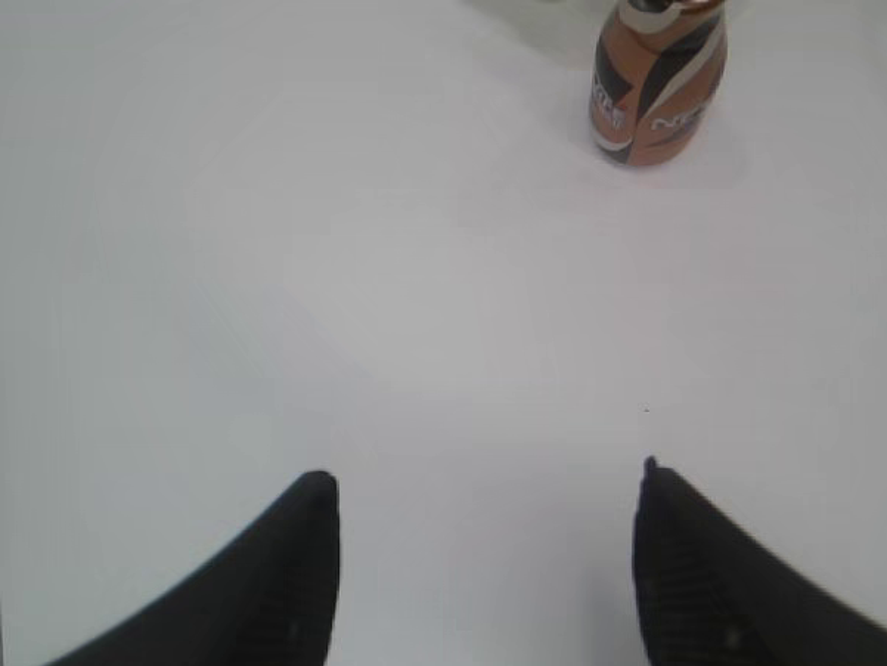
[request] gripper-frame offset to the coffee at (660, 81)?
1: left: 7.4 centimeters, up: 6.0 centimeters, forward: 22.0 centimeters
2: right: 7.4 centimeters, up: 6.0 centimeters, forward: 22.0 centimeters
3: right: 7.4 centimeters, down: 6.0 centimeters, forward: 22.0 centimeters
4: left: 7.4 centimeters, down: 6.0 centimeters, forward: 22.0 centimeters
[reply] 2
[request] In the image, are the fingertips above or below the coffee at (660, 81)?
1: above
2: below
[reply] 2
